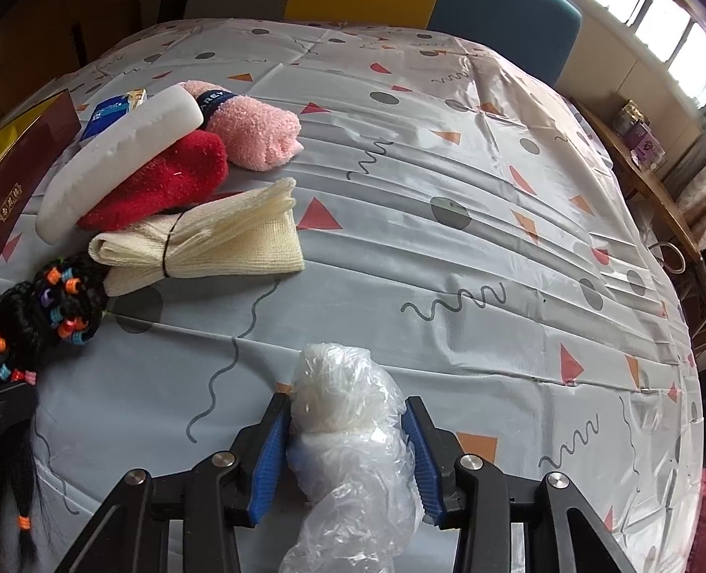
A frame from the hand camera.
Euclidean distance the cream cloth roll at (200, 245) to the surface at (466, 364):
0.139 m
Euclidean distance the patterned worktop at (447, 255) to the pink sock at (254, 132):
0.139 m
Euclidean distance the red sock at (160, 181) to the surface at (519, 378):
0.210 m
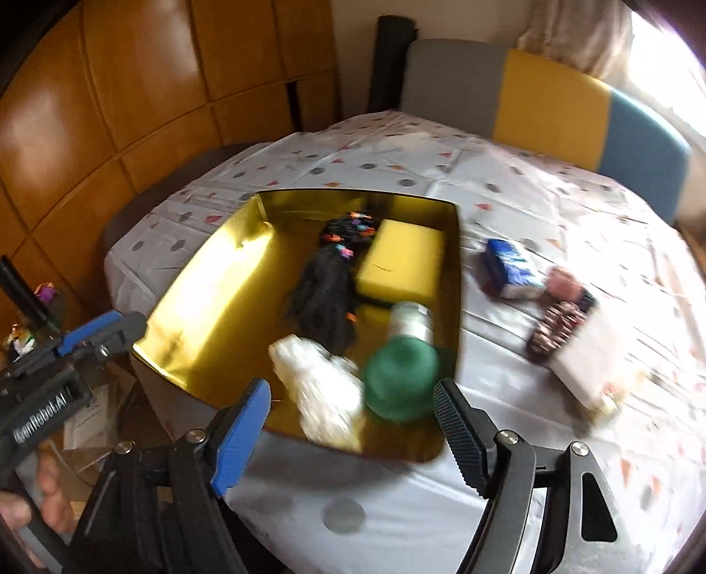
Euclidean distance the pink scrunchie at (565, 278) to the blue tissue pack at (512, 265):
0.074 m
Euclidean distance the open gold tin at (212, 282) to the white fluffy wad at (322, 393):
0.224 m
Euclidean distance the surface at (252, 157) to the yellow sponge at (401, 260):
0.569 m
